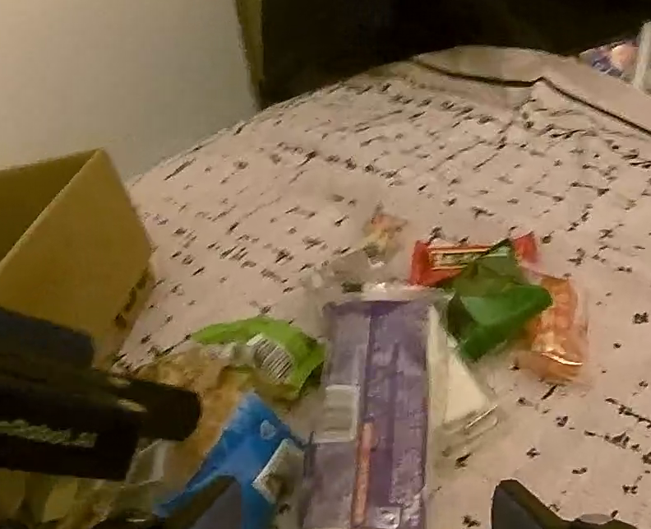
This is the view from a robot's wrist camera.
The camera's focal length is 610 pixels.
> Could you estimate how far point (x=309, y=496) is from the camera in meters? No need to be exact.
0.19
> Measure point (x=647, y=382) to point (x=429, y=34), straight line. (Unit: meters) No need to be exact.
0.42
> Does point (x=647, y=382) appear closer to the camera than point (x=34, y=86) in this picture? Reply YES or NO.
YES.
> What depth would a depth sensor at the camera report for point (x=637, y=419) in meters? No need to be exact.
0.22
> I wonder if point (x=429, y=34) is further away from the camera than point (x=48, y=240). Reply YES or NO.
YES.
